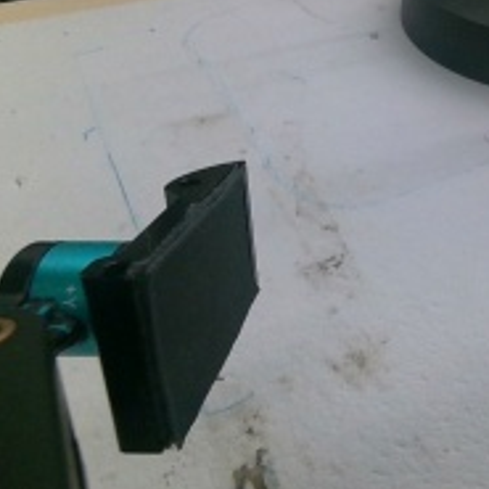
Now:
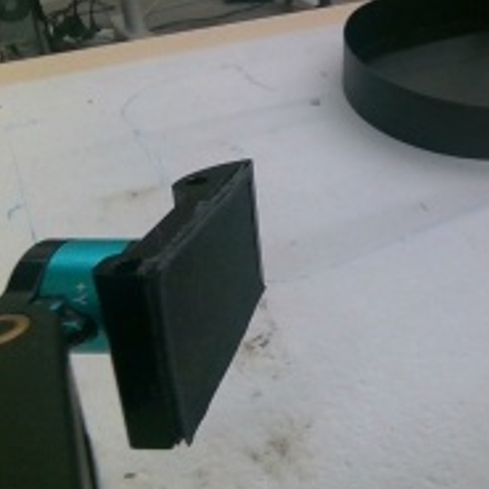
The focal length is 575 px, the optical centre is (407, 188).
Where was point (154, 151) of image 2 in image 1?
[218, 80]
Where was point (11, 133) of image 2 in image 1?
[79, 59]
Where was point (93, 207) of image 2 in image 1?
[164, 132]
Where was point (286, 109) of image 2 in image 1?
[345, 42]
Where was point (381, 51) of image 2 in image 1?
out of view
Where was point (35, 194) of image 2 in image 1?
[107, 118]
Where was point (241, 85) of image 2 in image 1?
[299, 18]
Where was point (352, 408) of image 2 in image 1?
[426, 327]
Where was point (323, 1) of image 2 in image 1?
out of view
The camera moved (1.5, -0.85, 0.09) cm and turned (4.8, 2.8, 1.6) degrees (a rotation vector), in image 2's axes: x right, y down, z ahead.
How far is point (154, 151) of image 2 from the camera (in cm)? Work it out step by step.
In image 1: (218, 80)
Lens distortion: small
Without the rotation = (218, 80) rotated by (-4.8, -2.8, -1.6) degrees = (186, 133)
Parallax in x = 186 − 154 = 32 px
Pixels from centre = 186 − 407 = -221 px
Depth = (focal length × move right − pixels from centre × move ahead) ÷ parallax = (575 × 1.5 − (-221) × 0.09) ÷ 32 = (862.5 − (-19.89)) ÷ 32 = 882.39 ÷ 32 = 27.6 cm
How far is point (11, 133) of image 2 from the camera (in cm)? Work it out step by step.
In image 1: (79, 59)
Lens distortion: small
Without the rotation = (79, 59) rotated by (-4.8, -2.8, -1.6) degrees = (43, 115)
Parallax in x = 43 − 11 = 32 px
Pixels from centre = 43 − 407 = -364 px
Depth = (focal length × move right − pixels from centre × move ahead) ÷ parallax = (575 × 1.5 − (-364) × 0.09) ÷ 32 = (862.5 − (-32.76)) ÷ 32 = 895.26 ÷ 32 = 28.0 cm
